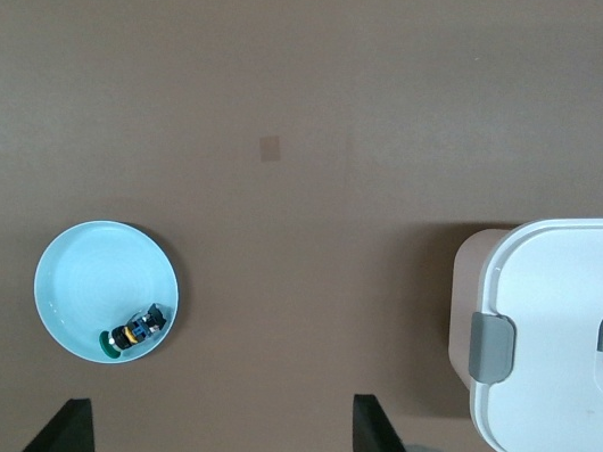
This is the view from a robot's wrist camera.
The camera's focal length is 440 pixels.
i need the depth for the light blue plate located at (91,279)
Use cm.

~57.1 cm

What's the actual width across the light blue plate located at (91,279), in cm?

~18.4 cm

